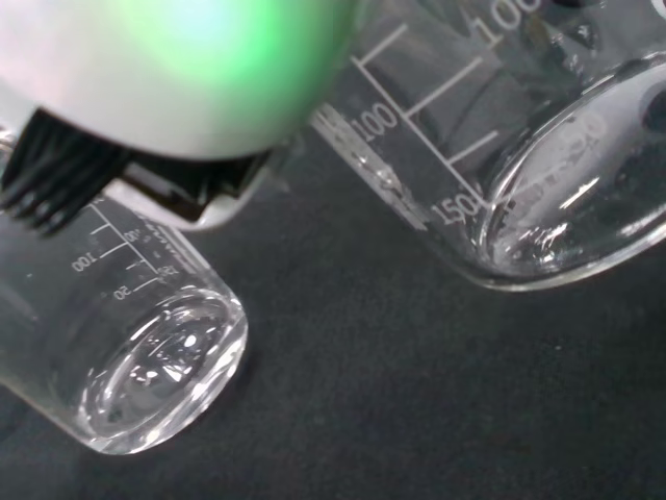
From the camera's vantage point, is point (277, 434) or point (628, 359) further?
point (277, 434)

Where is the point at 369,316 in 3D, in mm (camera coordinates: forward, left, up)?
(176, -9, -18)

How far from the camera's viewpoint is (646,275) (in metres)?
0.138

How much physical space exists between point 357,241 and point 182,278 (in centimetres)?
5.9

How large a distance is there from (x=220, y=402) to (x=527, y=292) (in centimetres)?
9.0

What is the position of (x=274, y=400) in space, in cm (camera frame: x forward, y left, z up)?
(17.0, 1.6, -4.0)

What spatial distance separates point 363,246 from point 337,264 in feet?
0.033

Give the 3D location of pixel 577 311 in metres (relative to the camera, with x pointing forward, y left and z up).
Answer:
(0.140, -0.053, -0.013)

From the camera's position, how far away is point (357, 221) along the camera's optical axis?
21.6 centimetres

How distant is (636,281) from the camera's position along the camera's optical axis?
138 mm

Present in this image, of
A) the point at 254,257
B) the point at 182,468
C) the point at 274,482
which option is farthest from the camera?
the point at 254,257

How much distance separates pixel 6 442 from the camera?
229 millimetres

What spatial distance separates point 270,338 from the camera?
192 mm

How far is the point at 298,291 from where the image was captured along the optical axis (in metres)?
0.203

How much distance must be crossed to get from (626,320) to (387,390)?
0.180ft

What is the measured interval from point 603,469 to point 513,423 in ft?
0.065

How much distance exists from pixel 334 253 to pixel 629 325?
0.099 meters

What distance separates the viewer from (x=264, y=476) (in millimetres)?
152

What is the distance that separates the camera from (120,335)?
213 millimetres

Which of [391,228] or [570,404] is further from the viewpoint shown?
[391,228]

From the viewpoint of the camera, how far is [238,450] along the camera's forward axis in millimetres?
163

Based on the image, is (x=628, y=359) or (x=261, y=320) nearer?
(x=628, y=359)

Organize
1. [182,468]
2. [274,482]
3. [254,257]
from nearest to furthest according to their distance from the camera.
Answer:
[274,482]
[182,468]
[254,257]
